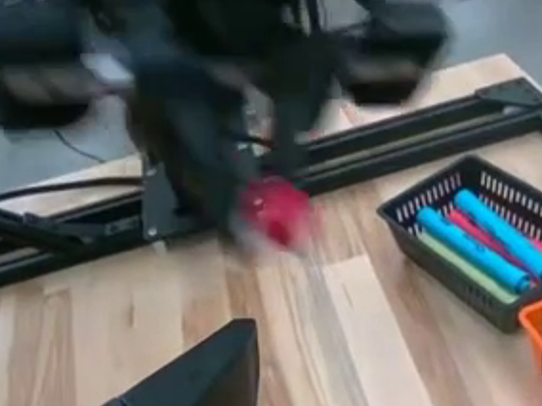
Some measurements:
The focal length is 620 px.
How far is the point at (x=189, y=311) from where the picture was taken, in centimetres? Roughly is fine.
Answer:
I'd estimate 56 centimetres.
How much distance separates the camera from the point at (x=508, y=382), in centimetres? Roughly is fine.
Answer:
42 centimetres, roughly.
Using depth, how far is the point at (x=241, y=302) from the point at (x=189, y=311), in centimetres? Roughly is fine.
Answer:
Around 5 centimetres.
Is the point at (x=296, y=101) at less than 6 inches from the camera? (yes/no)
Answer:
No.
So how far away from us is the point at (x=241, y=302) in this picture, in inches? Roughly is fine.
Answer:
I'd say 22 inches.
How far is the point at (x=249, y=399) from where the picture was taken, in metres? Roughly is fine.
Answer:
Depth: 0.10 metres.
